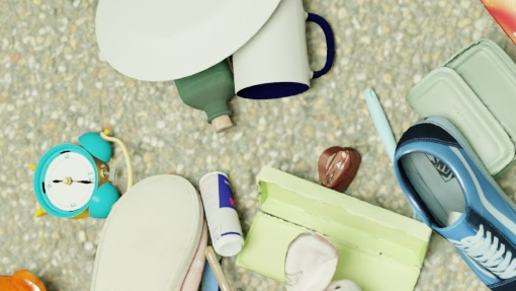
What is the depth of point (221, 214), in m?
0.97
